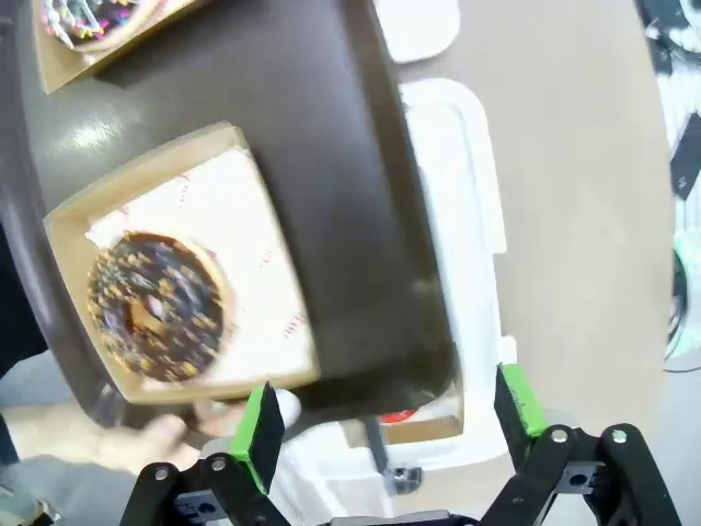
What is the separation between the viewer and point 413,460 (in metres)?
0.465

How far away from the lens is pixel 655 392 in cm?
44.0

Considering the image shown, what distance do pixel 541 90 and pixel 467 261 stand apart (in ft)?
0.657

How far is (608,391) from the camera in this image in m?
0.444

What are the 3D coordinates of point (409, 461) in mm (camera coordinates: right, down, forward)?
(78, 249, 466)

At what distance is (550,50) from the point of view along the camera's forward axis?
0.335 metres

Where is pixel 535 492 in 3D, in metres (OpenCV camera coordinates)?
(0.044, 0.052, 0.075)

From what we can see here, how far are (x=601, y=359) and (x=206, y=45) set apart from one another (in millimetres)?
538

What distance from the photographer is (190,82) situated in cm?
22.2

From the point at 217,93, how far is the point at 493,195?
0.269 metres

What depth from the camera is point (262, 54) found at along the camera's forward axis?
20.9cm

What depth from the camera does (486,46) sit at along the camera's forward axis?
1.123 feet

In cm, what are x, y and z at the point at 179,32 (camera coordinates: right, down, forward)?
(-11.2, -15.6, 21.3)

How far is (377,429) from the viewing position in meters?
0.252

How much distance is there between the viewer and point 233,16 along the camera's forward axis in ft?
0.670

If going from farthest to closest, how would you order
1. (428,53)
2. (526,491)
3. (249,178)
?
(428,53)
(249,178)
(526,491)

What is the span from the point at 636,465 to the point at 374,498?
501 mm

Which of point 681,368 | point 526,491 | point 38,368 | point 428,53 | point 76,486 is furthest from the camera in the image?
point 76,486

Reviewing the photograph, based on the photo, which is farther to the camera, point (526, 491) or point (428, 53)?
point (428, 53)

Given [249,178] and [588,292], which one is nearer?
[249,178]

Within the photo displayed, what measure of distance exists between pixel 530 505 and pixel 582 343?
43.6 cm

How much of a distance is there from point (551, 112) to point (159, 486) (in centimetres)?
43.6

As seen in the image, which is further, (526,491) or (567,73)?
(567,73)
